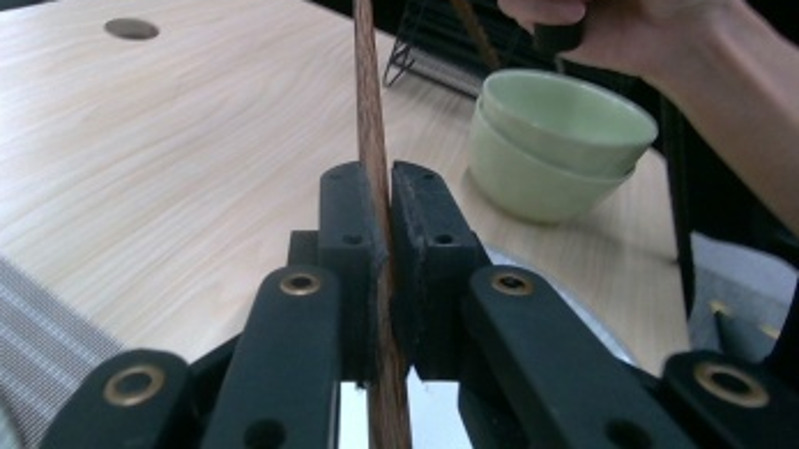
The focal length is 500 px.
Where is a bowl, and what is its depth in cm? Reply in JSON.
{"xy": [581, 143], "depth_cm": 31.2}
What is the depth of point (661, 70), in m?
0.26
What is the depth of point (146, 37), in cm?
47.1
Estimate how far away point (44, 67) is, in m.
0.39
